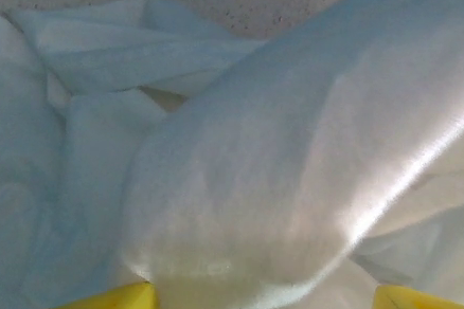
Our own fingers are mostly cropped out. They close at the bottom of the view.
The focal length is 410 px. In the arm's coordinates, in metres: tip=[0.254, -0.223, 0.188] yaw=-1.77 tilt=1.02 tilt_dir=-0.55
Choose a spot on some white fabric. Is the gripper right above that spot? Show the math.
White fabric: pixel (402, 142)
Going straight down, the gripper lands at: (265, 306)
Error right in the picture ≈ 0.008 m
Error up in the picture ≈ 0.026 m
Picture right, in the arm's axes = (cos(yaw), sin(yaw)) = (cos(-1.77), sin(-1.77)) = (-0.198, -0.980)
Picture up, in the arm's axes = (-sin(yaw), cos(yaw)) = (0.980, -0.198)
Move = error right × picture right + error up × picture up = 0.008 × (-0.198, -0.980) + 0.026 × (0.980, -0.198) = (0.024, -0.013) m
Target = tip + move = (0.254, -0.223) + (0.024, -0.013) = (0.278, -0.236) m
Length of the move = √(0.024² + (-0.013)²) = 0.027 m
Lined up (within 0.02 m)? 0.027 ≥ 0.02, so no
